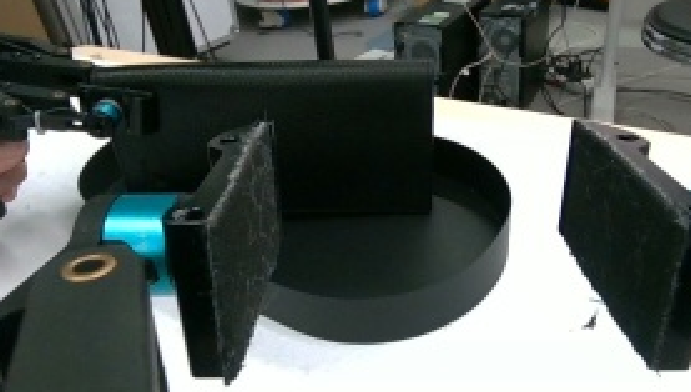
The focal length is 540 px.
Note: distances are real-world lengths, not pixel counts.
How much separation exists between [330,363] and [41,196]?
0.28 meters

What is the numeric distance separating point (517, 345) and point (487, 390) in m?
0.03

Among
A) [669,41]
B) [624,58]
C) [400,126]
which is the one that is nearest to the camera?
[400,126]

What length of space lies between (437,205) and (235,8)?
2.87 meters

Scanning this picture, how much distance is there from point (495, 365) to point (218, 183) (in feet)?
0.61

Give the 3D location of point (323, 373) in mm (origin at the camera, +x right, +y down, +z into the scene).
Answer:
(-10, 80, 245)

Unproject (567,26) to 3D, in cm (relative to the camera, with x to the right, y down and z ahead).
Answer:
(97.7, -74.5, 231.3)

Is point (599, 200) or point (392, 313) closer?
point (599, 200)

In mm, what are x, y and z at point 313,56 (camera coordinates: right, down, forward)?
(-149, -662, 2576)

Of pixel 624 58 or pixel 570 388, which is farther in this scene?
pixel 624 58

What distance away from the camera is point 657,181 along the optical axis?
8.4cm

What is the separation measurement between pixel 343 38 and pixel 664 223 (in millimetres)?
2815

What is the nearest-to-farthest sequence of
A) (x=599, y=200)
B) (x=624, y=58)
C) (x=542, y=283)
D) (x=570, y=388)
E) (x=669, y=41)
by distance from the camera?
(x=599, y=200) → (x=570, y=388) → (x=542, y=283) → (x=669, y=41) → (x=624, y=58)

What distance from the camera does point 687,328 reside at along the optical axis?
0.261 ft

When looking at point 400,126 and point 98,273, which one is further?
point 400,126

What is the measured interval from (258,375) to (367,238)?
0.10 m

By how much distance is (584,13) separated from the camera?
2.41 m

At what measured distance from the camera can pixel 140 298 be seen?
0.226 ft

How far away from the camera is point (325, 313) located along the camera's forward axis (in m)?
0.25

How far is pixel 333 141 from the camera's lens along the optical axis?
30.2cm

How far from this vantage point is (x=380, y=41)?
2640mm

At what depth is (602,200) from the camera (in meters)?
0.10

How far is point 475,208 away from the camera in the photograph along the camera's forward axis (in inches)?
12.73
